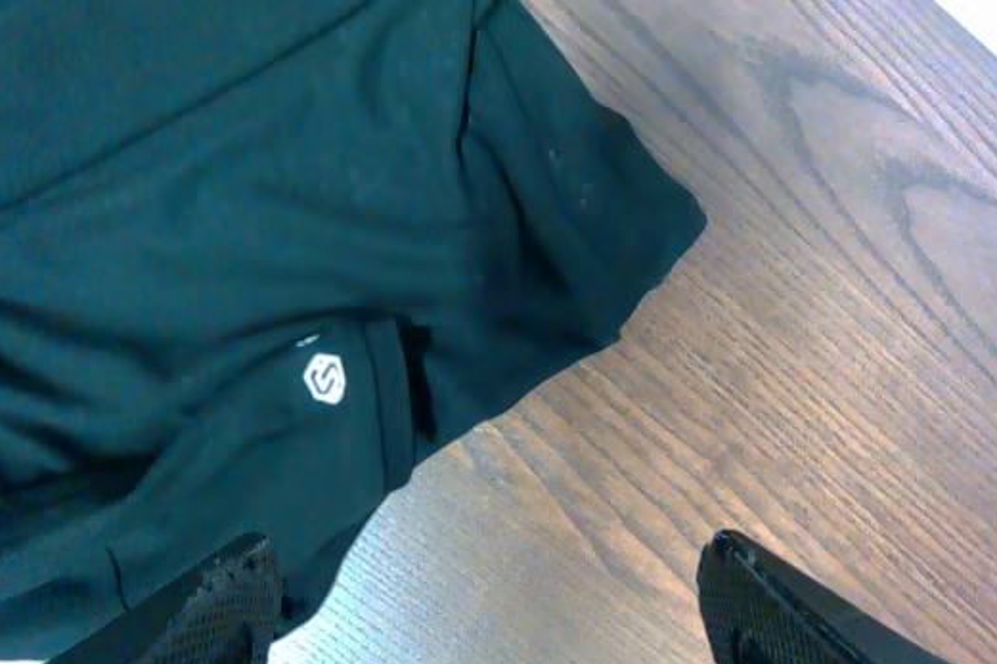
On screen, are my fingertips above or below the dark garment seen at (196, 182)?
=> The fingertips appear below the dark garment seen at (196, 182) in the 2D image.
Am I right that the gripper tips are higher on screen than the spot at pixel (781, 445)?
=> No.
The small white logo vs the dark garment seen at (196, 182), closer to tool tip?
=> The nearer one: the small white logo.
